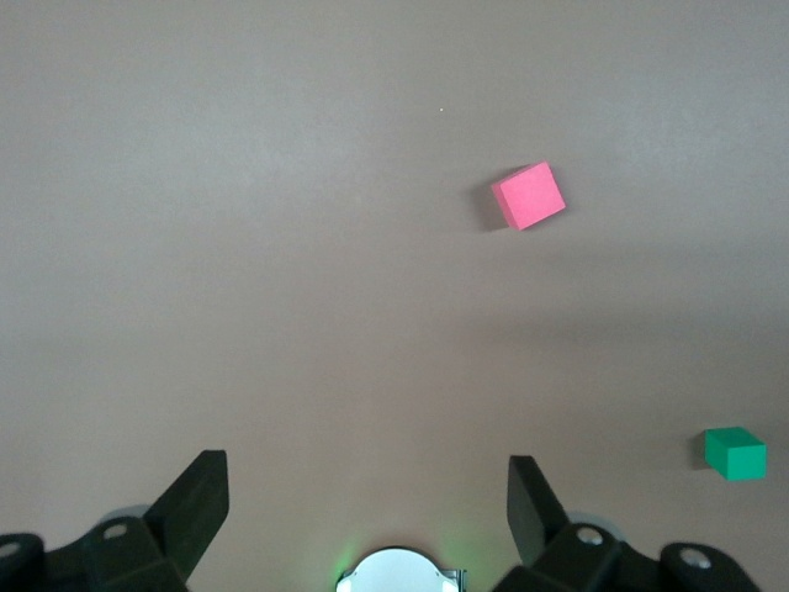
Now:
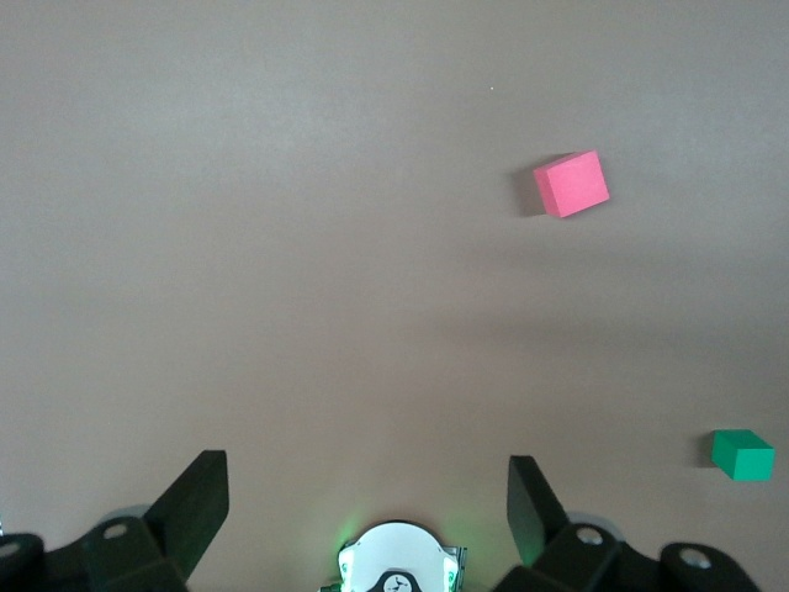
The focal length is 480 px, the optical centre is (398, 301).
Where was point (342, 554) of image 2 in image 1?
[339, 585]
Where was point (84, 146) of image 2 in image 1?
[53, 200]
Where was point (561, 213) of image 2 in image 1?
[520, 226]
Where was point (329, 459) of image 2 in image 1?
[318, 489]
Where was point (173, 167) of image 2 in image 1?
[140, 213]
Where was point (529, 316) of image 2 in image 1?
[503, 329]
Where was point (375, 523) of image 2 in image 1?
[371, 551]
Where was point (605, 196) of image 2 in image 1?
[562, 205]
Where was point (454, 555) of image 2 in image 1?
[453, 578]
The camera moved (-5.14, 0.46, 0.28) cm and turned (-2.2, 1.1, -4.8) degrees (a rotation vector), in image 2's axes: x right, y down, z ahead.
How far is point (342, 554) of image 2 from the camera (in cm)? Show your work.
In image 1: (339, 585)
Lens distortion: small
With the camera's turn undone = (339, 585) rotated by (2.2, -1.1, 4.8) degrees = (309, 555)
Shift in x = 309 - 342 = -33 px
Pixels from centre = 309 - 398 = -89 px
Depth = (focal length · move right - pixels from centre · move ahead) / shift = (480 · (-5.14) - (-89) · 0.28) / (-33) = (-2467.2 - (-24.92)) / (-33) = -2442.28 / (-33) = 74.0 cm
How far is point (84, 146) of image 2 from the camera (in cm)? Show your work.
In image 1: (53, 200)
Lens distortion: small
With the camera's turn undone = (53, 200) rotated by (2.2, -1.1, 4.8) degrees = (46, 149)
Shift in x = 46 - 84 = -38 px
Pixels from centre = 46 - 398 = -352 px
Depth = (focal length · move right - pixels from centre · move ahead) / shift = (480 · (-5.14) - (-352) · 0.28) / (-38) = (-2467.2 - (-98.56)) / (-38) = -2368.64 / (-38) = 62.3 cm
